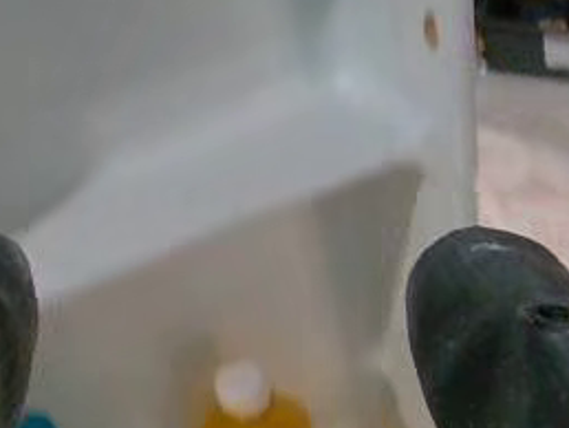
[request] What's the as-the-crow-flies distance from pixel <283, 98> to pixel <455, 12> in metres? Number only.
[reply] 0.102
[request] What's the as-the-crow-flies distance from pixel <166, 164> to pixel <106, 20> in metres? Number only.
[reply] 0.073
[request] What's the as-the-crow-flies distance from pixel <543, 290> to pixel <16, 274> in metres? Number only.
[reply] 0.053
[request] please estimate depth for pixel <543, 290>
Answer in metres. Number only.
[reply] 0.085
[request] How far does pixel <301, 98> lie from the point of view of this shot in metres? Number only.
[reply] 0.435
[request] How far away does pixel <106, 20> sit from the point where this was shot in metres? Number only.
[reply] 0.384
